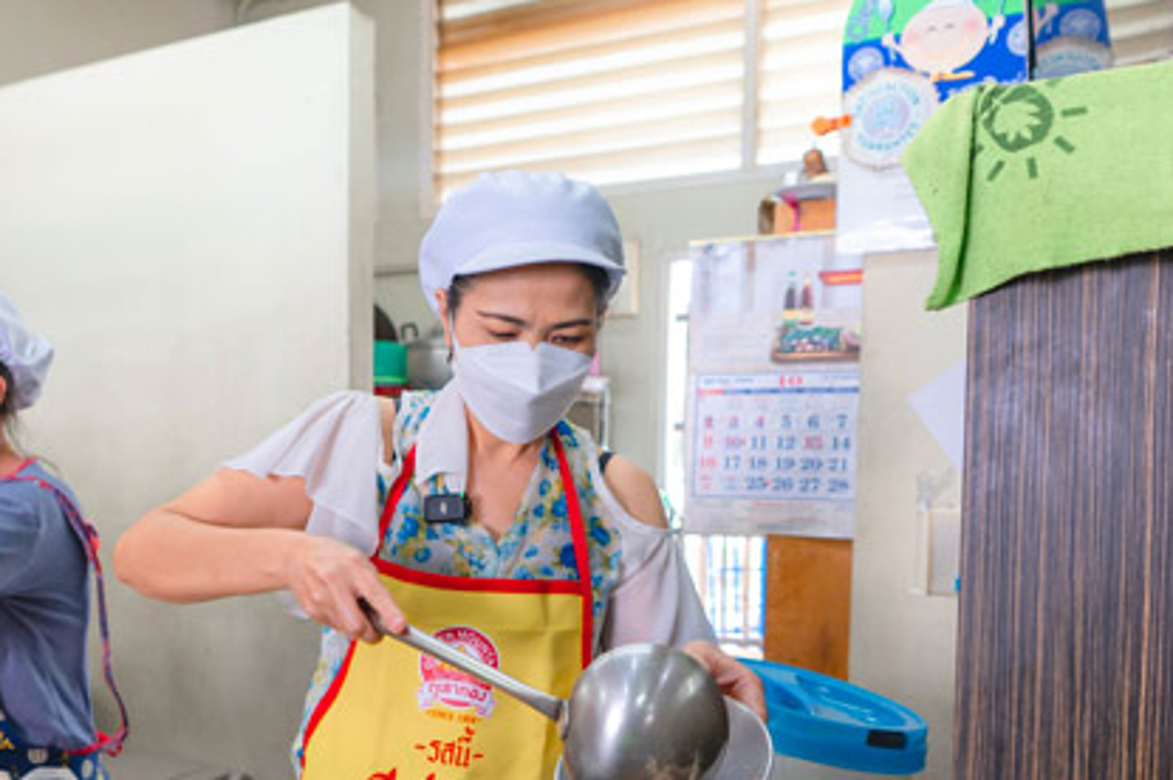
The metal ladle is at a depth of 110.1 centimetres.
